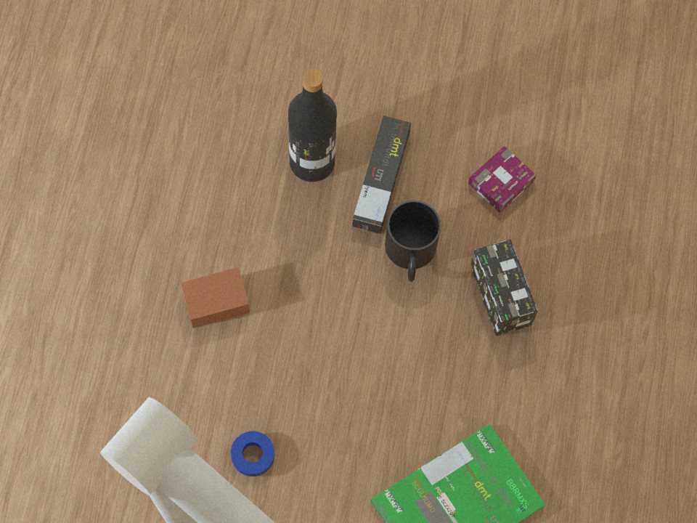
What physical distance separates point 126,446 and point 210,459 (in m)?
0.821

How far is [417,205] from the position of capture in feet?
8.169

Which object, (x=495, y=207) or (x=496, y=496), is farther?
(x=495, y=207)

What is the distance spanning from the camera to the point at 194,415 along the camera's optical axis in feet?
7.990

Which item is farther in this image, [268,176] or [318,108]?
[268,176]

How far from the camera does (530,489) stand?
7.856 ft

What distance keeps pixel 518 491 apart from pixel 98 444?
0.655 metres

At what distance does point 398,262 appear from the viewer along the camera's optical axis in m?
2.516

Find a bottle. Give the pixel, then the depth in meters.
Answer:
(312,130), 2.400 meters

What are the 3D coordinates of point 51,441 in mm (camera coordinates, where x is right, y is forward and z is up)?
(-462, 2416, -280)

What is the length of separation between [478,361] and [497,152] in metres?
0.357

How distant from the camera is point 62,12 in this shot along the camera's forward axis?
2.680 m

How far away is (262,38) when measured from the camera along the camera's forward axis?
2.672m

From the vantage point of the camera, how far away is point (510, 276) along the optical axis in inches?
96.46

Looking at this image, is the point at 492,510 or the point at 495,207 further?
the point at 495,207

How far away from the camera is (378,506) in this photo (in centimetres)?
238.0

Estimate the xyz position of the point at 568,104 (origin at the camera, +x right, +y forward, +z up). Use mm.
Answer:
(374, 2642, 267)

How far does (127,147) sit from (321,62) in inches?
14.28
